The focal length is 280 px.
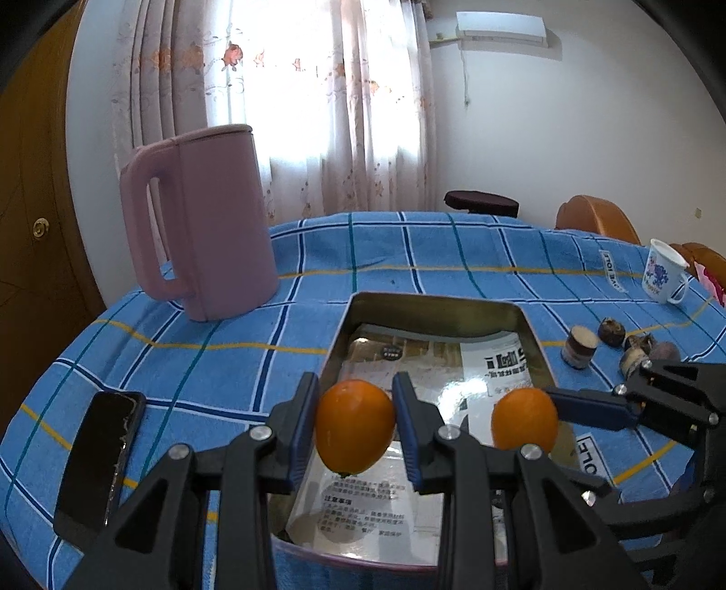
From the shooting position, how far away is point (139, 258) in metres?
0.196

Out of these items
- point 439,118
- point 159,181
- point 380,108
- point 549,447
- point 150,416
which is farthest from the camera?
point 439,118

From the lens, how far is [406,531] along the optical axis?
0.363 ft

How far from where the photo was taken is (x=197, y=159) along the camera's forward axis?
209 millimetres

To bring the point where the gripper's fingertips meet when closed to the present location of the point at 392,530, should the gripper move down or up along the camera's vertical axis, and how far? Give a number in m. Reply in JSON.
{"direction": "down", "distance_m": 0.082}

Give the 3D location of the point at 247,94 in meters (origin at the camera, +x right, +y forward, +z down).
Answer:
(-0.381, 0.709, -0.769)

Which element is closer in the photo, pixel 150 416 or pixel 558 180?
pixel 150 416

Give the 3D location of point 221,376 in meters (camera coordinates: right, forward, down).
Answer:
(-0.115, 0.213, 0.057)

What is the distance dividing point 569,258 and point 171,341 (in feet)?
1.888

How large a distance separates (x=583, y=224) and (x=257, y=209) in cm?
165.8

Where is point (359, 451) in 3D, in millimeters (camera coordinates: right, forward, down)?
(2, 96, 54)

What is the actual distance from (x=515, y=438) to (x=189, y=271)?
0.312 meters

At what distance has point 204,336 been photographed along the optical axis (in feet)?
0.871

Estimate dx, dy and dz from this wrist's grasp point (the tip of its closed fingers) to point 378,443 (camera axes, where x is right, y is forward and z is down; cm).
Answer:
(0.9, -3.1, 1.7)

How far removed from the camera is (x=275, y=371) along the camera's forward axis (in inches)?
8.60

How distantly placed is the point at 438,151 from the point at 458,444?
2.698 meters

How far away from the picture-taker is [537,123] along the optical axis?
1.568 m

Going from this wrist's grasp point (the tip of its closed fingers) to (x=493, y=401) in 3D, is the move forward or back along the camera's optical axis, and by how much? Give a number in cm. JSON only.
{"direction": "forward", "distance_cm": 4.9}

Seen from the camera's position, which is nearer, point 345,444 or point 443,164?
point 345,444

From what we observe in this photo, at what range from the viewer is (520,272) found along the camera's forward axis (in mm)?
350

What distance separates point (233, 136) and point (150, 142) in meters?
0.621

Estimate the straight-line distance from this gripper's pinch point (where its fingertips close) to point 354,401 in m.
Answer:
0.029

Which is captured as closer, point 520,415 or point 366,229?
point 520,415

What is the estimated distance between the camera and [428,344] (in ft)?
0.787

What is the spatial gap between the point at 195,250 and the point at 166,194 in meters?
0.070

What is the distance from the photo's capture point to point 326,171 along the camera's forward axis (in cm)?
125.3

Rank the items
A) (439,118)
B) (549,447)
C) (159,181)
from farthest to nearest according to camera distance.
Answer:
(439,118) → (159,181) → (549,447)
